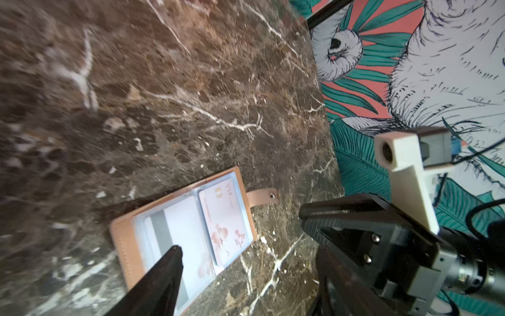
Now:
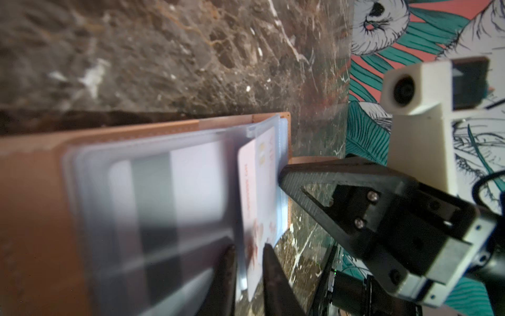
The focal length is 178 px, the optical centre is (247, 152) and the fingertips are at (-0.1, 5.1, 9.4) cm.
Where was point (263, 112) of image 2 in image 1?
[215, 173]
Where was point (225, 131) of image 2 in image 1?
[186, 194]
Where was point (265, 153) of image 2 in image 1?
[222, 192]
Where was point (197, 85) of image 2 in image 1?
[171, 178]
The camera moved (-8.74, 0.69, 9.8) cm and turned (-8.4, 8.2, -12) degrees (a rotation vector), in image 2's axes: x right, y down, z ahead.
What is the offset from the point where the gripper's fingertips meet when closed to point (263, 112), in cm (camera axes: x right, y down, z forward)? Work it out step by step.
Match in image 1: (215, 173)
Lens distortion: small
Without the rotation = (215, 173) rotated by (8.4, -8.2, 12) degrees = (187, 137)
Shift in x = 187 - 263 = -76 px
Pixels from centre = 187 - 247 = -60 px
Depth = (focal length × move right - pixels from centre × move ahead) / shift = (178 × (-8.74) - (-60) × 9.8) / (-76) = (-1555.72 - (-588)) / (-76) = -967.72 / (-76) = 12.7 cm
Right of the camera ≈ 1.2 cm
Down from the camera ≈ -2.7 cm
From the fingertips = (right, down, depth) - fingertips = (1.2, -2.7, 12.7) - (-0.1, 5.1, 9.4) = (1.3, -7.8, 3.3) cm
Would closing now pinch that exact spot? no
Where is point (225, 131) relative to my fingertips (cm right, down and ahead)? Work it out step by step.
Match in image 1: (186, 194)
Lens distortion: small
Without the rotation = (186, 194) rotated by (8.4, -8.2, 12) degrees = (152, 152)
Shift in x = 152 - 225 = -73 px
Pixels from centre = 152 - 247 = -95 px
Depth = (focal length × move right - pixels from centre × move ahead) / shift = (178 × (-8.74) - (-95) × 9.8) / (-73) = (-1555.72 - (-931)) / (-73) = -624.72 / (-73) = 8.6 cm
Right of the camera = (x - centre x) × depth / focal length = (225 - 247) × 8.6 / 178 = -1.1 cm
Down from the camera = (y - centre y) × depth / focal length = (131 - 152) × 8.6 / 178 = -1.0 cm
From the fingertips = (right, down, depth) - fingertips = (-1.1, -1.0, 8.6) - (-0.1, 5.1, 9.4) = (-1.0, -6.1, -0.8) cm
Would closing now pinch that exact spot? no
